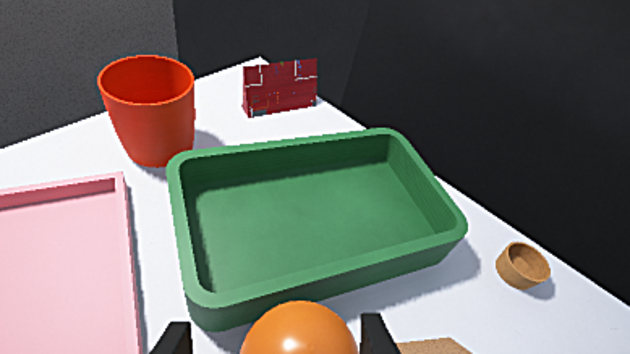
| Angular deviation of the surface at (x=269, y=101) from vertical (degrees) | 22° |
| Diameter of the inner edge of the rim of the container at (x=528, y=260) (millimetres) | 33 millimeters |
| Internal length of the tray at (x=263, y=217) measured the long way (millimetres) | 197 millimeters |
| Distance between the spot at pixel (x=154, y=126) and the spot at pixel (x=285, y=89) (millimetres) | 157 millimeters |
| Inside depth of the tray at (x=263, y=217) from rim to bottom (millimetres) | 31 millimeters |
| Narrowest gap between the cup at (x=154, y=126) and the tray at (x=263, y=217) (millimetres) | 23 millimeters |
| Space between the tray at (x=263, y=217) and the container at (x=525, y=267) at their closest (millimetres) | 43 millimeters |
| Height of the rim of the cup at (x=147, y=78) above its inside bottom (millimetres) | 67 millimeters |
